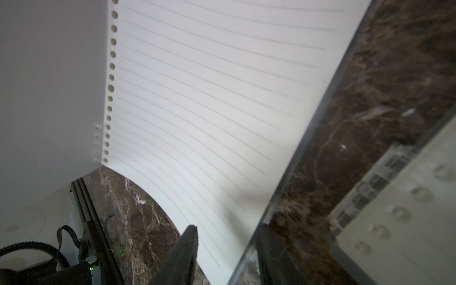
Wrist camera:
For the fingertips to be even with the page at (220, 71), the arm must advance 0.05 m.
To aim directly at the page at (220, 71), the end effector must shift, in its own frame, up.
